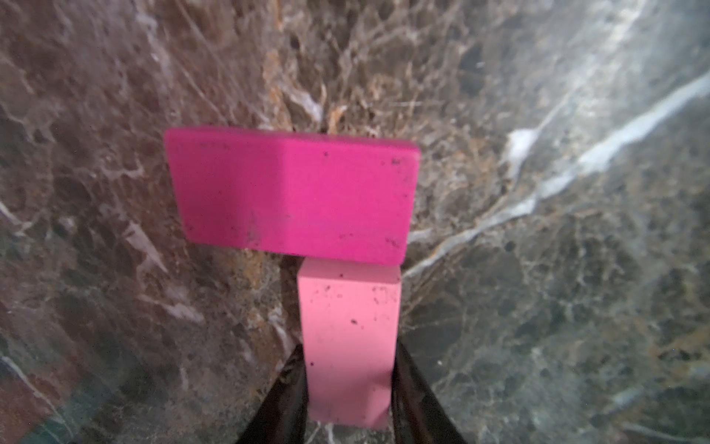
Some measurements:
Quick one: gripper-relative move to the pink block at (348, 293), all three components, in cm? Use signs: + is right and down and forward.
[0.0, -3.9, -1.0]

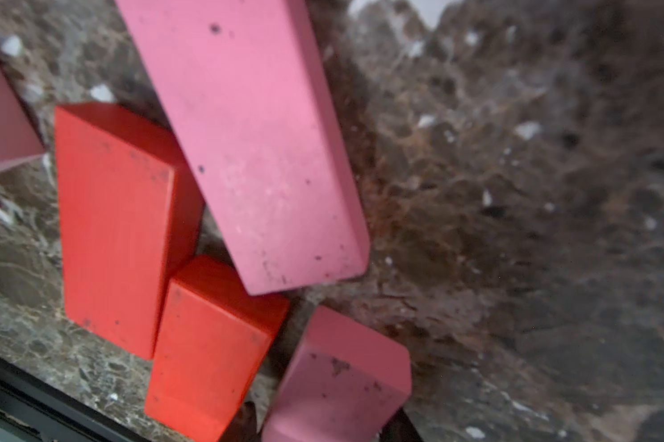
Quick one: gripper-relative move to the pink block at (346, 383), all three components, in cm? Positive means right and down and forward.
[0.7, -2.6, -1.0]

